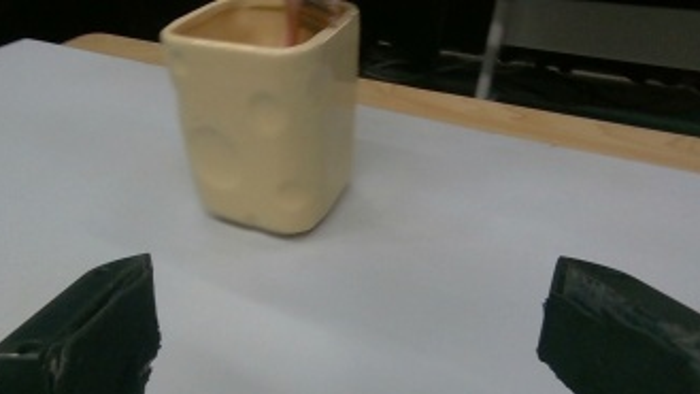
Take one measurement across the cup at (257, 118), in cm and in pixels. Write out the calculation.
Real span ≈ 9.6 cm
Edges: (179, 118), (354, 118)
Span in the image = 354 - 179 = 175 px
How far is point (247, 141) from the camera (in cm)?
23.0
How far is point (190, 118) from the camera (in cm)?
23.8
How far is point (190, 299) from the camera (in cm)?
24.4
